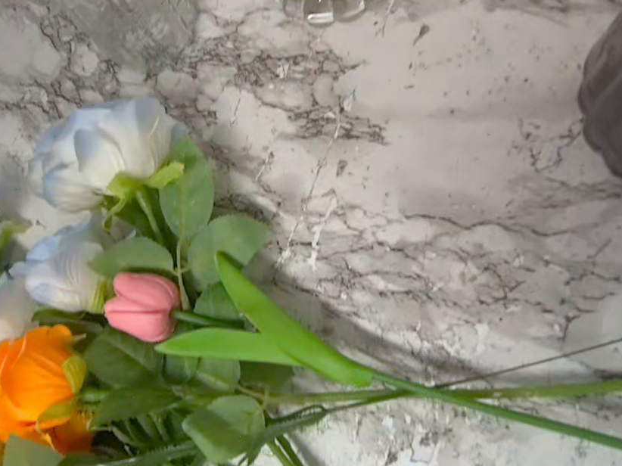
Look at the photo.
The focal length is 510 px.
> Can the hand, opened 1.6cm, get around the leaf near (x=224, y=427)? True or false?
False
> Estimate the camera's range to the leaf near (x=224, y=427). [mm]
That's 254mm.
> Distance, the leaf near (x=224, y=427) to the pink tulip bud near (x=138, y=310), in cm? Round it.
Approximately 7cm.
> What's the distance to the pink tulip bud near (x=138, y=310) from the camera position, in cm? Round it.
27cm.
